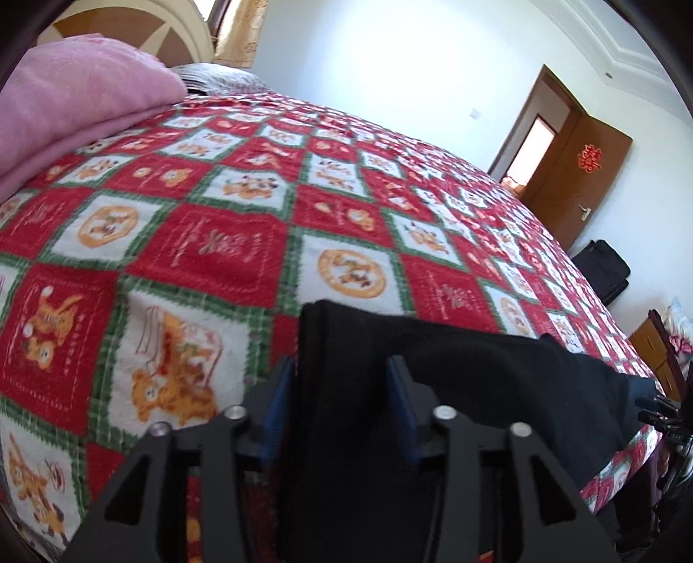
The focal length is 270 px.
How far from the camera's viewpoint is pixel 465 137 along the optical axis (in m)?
1.916

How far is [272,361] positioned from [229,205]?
142 millimetres

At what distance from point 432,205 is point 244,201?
0.993 ft

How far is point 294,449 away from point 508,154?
4.838 m

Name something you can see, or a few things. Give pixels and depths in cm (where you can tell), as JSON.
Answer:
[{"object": "black pants", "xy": [455, 381], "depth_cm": 13.2}, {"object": "pink blanket", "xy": [78, 104]}, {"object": "red checked bedspread", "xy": [243, 256], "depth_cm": 16.3}]

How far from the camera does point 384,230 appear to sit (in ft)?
0.840

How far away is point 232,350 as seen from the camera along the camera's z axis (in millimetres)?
119

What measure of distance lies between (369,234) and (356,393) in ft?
0.539

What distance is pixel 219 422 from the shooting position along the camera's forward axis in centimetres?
6.6

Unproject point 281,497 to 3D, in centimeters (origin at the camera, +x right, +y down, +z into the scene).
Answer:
(-2.3, 8.1, 8.2)

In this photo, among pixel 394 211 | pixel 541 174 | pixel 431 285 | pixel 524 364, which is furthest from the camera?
pixel 541 174

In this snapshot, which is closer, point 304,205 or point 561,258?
point 304,205

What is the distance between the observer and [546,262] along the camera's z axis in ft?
1.616

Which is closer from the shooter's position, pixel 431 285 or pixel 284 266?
pixel 284 266

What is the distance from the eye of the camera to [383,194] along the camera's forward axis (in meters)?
0.343

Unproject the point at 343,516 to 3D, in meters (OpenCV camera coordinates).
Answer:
(0.002, 0.084, 0.075)

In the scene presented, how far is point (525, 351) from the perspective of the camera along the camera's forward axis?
17.5cm

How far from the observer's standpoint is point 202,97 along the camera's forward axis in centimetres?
54.4
